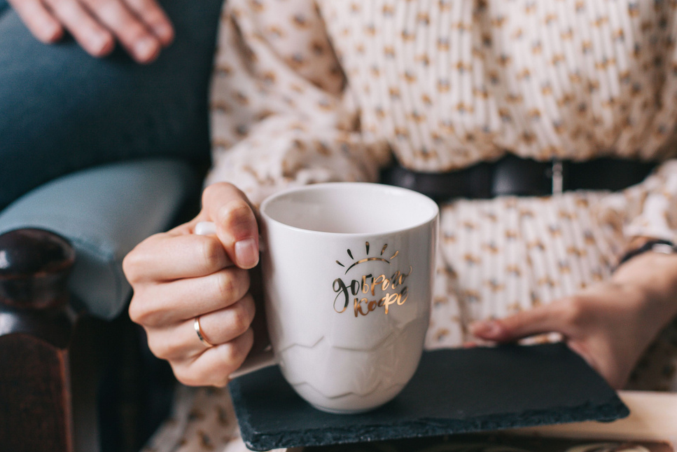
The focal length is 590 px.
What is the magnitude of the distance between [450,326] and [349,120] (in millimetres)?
326

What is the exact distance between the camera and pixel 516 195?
2.51 ft

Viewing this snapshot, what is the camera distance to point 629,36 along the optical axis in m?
0.67

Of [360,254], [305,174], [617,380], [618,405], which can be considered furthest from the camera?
[305,174]

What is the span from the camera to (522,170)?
0.76 meters

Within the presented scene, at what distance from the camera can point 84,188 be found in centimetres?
59

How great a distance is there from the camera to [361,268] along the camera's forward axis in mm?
345

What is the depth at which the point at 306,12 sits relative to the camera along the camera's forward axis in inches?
30.7

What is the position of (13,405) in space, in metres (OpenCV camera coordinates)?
(-0.25, 0.14, 0.46)

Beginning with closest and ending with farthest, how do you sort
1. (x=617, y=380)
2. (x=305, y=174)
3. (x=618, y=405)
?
(x=618, y=405) → (x=617, y=380) → (x=305, y=174)

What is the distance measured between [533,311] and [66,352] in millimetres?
397

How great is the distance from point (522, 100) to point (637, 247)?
0.22m

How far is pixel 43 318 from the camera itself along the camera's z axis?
1.53 ft

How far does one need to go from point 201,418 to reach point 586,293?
0.41 metres

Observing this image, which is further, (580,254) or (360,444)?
(580,254)

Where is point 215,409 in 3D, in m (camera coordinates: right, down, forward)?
(-0.13, 0.19, 0.61)

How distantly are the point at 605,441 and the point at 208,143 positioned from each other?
0.64 metres

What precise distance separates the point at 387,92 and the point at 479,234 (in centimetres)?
21

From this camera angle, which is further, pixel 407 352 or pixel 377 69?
pixel 377 69

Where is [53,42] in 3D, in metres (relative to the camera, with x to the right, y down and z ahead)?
(-0.32, -0.21, 0.67)

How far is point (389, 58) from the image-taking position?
72 centimetres

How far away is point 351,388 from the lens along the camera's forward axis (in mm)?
388

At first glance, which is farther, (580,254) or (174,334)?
(580,254)
